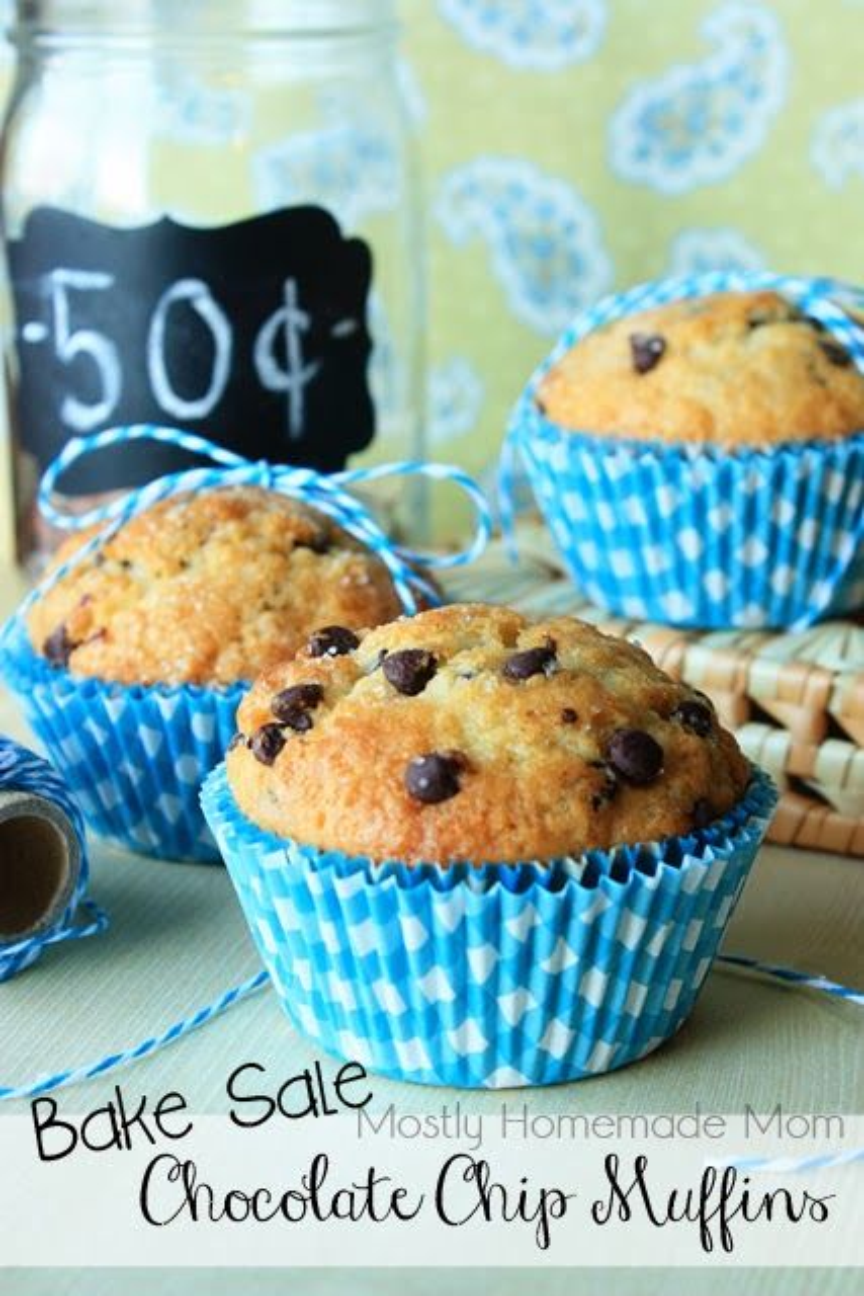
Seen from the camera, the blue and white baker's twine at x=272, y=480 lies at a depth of 45 centimetres.
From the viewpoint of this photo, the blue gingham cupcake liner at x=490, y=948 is 37 centimetres away.
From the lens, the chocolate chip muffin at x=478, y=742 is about 37 centimetres away.
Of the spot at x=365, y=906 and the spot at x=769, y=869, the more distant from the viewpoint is the spot at x=769, y=869.
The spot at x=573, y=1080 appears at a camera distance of 38 centimetres.
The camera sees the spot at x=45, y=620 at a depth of 46 centimetres.
